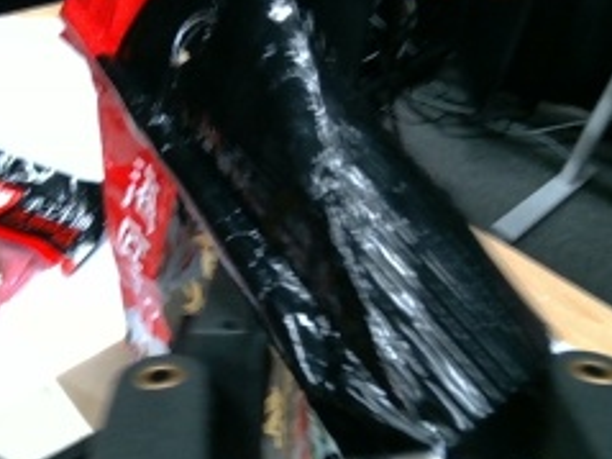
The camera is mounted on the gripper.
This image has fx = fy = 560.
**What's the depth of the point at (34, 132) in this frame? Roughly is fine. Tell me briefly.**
The point at (34, 132) sits 16 in from the camera.

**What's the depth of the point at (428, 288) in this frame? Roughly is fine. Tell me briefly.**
The point at (428, 288) sits 3 in from the camera.

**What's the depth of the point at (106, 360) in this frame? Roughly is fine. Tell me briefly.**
The point at (106, 360) sits 9 in from the camera.

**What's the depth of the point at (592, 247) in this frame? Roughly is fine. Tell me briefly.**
The point at (592, 247) sits 58 in from the camera.

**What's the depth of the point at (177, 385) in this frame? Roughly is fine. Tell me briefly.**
The point at (177, 385) sits 3 in from the camera.

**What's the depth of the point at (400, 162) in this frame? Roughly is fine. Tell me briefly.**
The point at (400, 162) sits 3 in from the camera.

